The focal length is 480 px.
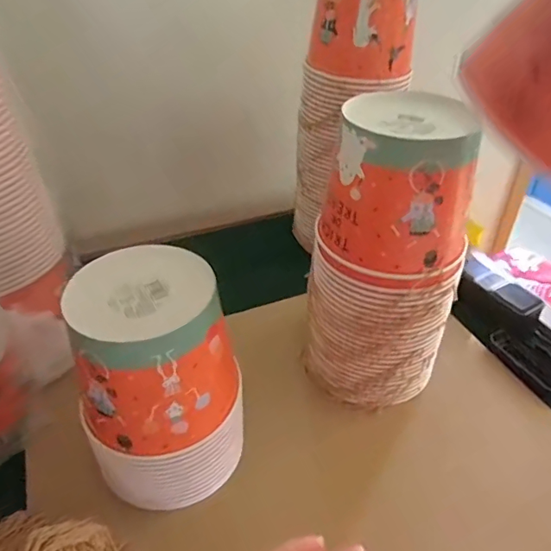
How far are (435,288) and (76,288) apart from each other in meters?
0.341

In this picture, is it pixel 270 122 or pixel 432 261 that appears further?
pixel 270 122

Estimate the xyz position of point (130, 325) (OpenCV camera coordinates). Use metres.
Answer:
(-0.116, 0.040, 0.385)

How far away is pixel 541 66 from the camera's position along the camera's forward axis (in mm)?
264

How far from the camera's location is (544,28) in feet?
0.858

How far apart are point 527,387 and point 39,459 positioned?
0.607 metres

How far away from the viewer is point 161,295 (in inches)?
16.60

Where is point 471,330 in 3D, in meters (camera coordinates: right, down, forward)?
(0.285, 0.080, 0.700)

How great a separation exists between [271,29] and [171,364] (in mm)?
693

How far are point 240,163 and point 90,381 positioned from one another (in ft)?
2.101

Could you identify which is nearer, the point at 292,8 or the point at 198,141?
the point at 292,8

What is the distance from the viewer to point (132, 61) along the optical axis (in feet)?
2.804

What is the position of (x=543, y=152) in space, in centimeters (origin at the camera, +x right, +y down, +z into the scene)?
(15.3, -7.0, 27.5)

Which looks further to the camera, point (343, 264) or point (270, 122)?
point (270, 122)

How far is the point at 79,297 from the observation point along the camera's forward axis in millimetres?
413

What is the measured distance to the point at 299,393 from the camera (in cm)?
61.0

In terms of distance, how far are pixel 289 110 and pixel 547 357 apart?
0.603 m

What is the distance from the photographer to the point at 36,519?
17.43 inches

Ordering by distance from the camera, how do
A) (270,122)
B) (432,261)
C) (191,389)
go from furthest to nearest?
(270,122), (432,261), (191,389)

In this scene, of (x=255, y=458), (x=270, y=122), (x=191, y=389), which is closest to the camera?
(x=191, y=389)

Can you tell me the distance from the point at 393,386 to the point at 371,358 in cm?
5.4

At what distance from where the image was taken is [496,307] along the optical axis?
0.701 meters

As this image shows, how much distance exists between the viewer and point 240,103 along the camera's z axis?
2.999ft
